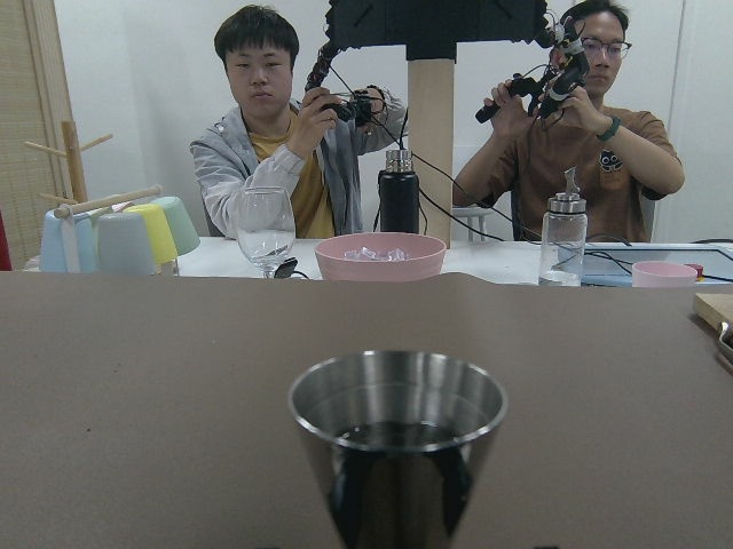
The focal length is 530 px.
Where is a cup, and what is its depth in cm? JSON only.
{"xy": [397, 423], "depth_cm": 13.7}
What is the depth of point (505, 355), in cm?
40.0
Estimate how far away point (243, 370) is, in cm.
38.5
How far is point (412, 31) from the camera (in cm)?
106.2
